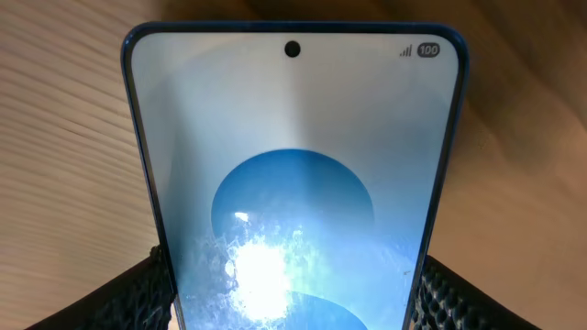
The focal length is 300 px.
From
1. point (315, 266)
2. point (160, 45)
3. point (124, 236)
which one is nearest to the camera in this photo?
point (160, 45)

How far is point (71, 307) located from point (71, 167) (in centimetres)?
5.1

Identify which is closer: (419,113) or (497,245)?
(419,113)

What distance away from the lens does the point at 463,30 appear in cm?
8.1

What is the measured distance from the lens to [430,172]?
7.4 centimetres

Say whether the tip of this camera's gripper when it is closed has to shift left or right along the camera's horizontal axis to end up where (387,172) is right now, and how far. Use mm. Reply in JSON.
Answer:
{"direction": "right", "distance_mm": 24}

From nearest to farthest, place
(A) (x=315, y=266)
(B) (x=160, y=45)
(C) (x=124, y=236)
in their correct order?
(B) (x=160, y=45) → (A) (x=315, y=266) → (C) (x=124, y=236)

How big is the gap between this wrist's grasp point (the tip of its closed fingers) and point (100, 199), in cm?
7.1

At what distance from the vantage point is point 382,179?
75 mm

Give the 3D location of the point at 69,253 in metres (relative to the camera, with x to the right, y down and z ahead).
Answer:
(-0.089, 0.035, 0.116)

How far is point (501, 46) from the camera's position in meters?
0.084

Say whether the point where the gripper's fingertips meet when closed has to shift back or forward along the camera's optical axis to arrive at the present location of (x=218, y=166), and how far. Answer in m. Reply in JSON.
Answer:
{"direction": "back", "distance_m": 0.021}

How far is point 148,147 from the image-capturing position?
0.238ft

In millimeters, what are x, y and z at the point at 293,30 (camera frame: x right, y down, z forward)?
(-1, -28, 62)

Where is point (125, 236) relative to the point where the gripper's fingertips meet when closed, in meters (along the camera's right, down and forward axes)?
(-0.064, -0.006, 0.018)

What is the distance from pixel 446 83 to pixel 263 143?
0.043 meters

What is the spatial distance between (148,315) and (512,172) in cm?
12.9

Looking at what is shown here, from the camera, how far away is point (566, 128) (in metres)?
0.100

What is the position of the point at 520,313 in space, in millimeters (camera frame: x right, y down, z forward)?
(127, 84, 167)

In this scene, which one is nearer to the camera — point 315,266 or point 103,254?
point 315,266

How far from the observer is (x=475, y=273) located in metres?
0.143

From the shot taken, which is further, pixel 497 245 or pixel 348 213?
pixel 497 245

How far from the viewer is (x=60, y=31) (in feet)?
0.240

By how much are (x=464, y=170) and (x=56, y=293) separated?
0.176m

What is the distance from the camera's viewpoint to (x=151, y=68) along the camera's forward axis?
6.5cm

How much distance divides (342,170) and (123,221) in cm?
8.5

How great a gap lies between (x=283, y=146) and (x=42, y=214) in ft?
0.314
